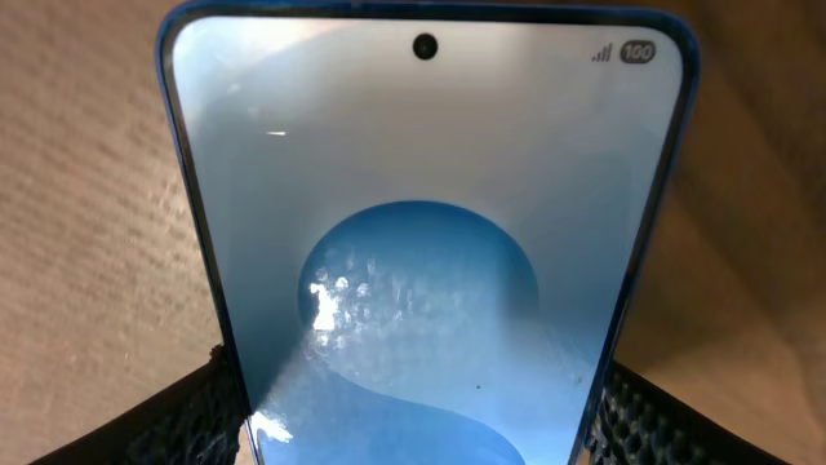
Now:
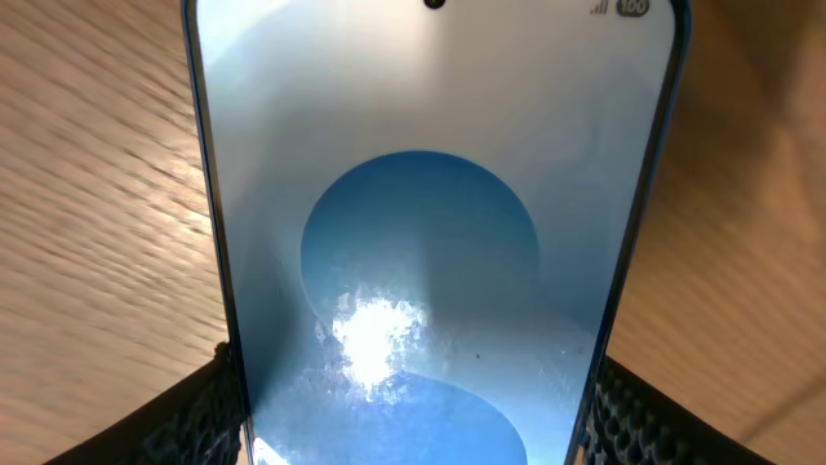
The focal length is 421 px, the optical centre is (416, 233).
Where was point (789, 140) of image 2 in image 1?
[791, 356]
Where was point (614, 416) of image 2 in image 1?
on the gripper
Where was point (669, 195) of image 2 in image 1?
hidden
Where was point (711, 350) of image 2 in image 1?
out of view
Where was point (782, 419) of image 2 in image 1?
out of view
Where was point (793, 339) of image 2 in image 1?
out of view
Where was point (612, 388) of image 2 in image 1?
on the gripper
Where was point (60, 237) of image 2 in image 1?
[24, 394]
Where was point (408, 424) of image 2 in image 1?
out of view
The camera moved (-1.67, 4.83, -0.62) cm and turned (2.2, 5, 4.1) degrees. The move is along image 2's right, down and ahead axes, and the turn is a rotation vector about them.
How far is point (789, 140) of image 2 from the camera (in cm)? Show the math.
Match in image 1: (791, 356)
Lens distortion: small
Corrected for the turn = (791, 356) rotated by (-2.2, -5, -4.1) degrees = (741, 340)
Parallax in y = 340 - 140 = 200 px
Pixels from centre = 340 - 233 = 107 px
Depth = (focal length × move down - pixels from centre × move ahead) / parallax = (421 × 4.83 - 107 × (-0.62)) / 200 = (2033.43 - (-66.34)) / 200 = 2099.77 / 200 = 10.5 cm
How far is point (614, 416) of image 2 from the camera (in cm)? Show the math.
Match in image 1: it moves with the camera, so can't triangulate
Depth ≈ 8.4 cm
